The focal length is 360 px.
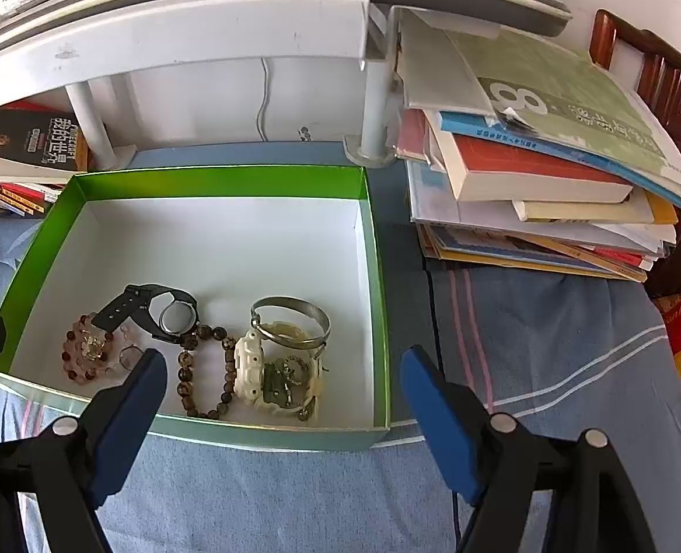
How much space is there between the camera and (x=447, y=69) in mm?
209

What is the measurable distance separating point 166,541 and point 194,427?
0.100m

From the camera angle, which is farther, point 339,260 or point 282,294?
point 339,260

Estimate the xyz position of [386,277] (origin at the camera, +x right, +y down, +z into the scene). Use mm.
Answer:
(40, 1, 310)

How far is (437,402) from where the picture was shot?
89 mm

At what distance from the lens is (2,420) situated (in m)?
0.187

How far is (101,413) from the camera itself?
67mm

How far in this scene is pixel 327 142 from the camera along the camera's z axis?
17.78 inches

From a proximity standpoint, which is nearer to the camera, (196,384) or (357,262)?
(196,384)

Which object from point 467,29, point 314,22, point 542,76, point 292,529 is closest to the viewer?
point 314,22

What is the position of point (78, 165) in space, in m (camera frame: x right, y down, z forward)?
(-0.302, -0.128, 0.323)

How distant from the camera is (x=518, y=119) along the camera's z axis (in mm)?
176

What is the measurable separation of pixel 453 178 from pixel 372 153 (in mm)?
202

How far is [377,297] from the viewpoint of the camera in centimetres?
22.5

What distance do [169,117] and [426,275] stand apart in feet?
1.281

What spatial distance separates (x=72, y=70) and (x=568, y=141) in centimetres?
27.4

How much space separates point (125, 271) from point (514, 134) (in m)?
0.336

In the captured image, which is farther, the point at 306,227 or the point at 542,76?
the point at 306,227

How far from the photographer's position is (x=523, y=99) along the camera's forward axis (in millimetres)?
196

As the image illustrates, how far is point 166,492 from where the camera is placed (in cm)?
19.3

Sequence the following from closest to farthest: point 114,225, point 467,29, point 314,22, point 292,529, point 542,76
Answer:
1. point 314,22
2. point 467,29
3. point 292,529
4. point 542,76
5. point 114,225

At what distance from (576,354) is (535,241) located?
0.377 feet

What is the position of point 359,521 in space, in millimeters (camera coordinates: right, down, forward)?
(18, 161, 197)
